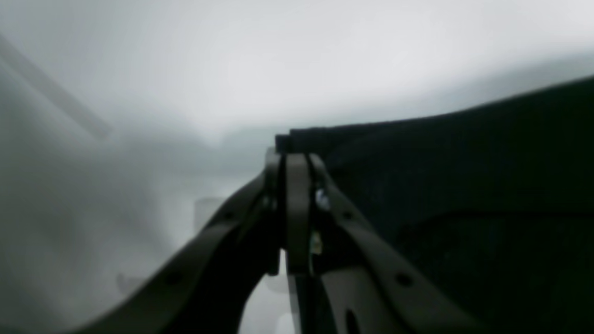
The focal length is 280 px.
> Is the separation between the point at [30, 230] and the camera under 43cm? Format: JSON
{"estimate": true}
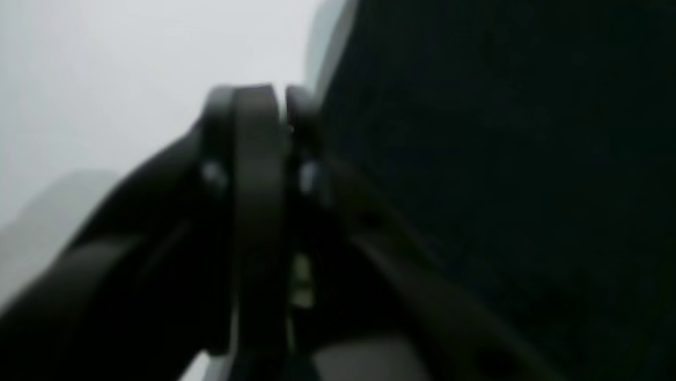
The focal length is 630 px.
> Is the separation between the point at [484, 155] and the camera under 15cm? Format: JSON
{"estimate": false}
